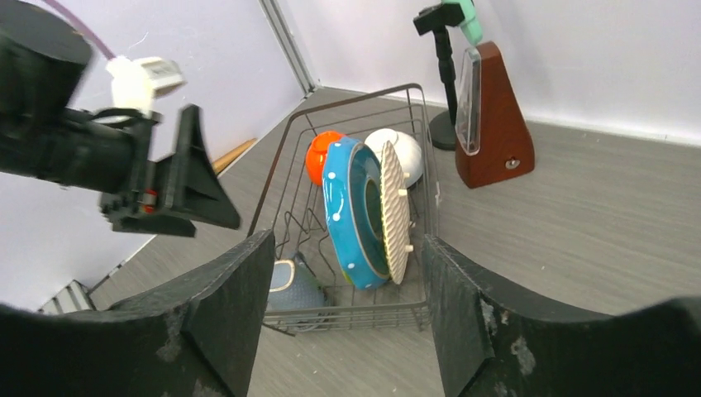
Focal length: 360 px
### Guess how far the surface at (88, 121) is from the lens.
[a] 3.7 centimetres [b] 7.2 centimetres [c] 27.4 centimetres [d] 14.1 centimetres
[c]

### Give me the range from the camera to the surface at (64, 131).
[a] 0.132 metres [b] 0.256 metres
[b]

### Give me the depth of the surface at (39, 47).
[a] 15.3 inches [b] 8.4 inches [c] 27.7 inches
[b]

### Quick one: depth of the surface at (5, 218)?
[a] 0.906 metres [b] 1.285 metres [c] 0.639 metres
[c]

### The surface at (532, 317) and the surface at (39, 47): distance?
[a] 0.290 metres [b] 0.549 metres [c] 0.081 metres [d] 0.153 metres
[a]

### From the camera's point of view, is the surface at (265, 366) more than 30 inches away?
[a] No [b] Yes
[a]

